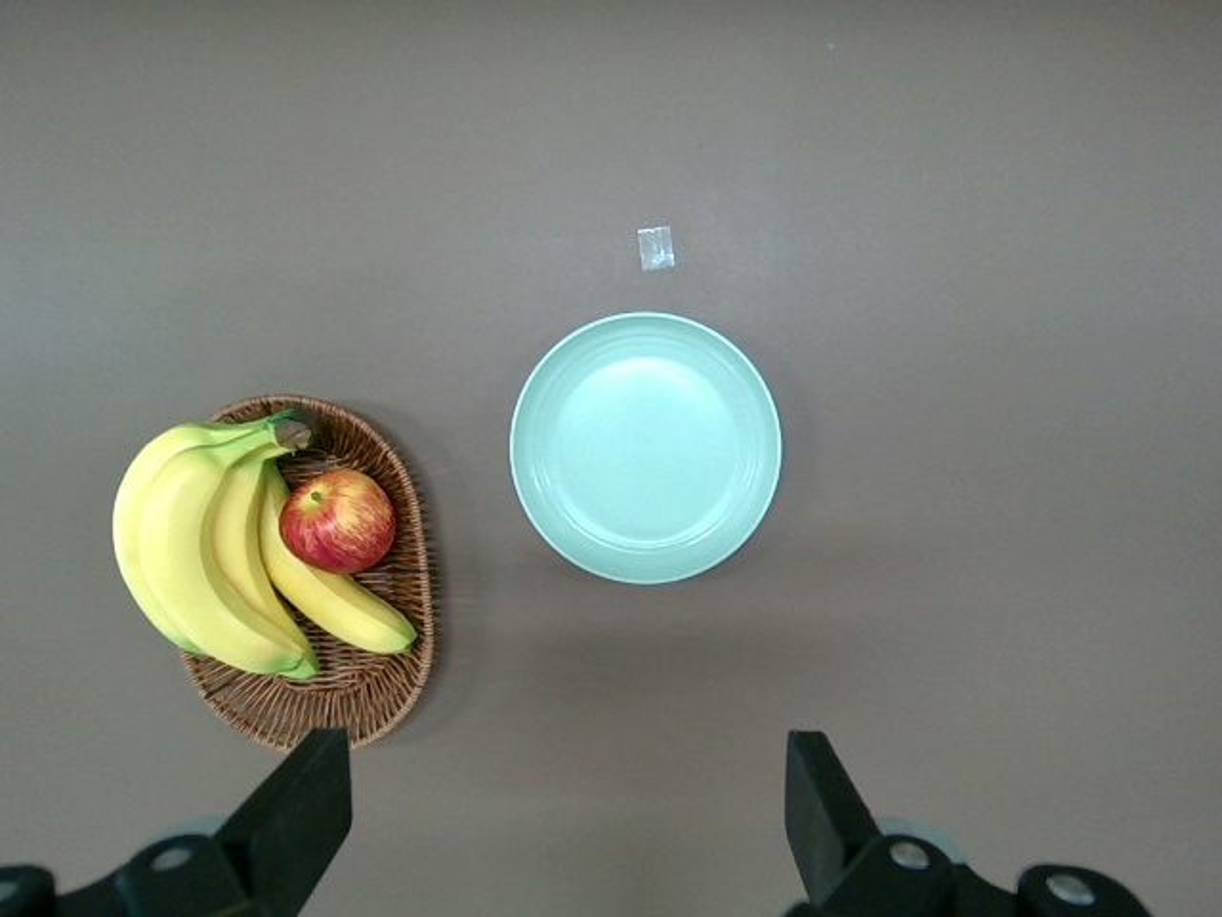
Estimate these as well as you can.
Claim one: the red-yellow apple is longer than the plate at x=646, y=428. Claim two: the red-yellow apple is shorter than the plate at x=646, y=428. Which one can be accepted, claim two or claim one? claim two
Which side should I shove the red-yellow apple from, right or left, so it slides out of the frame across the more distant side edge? left
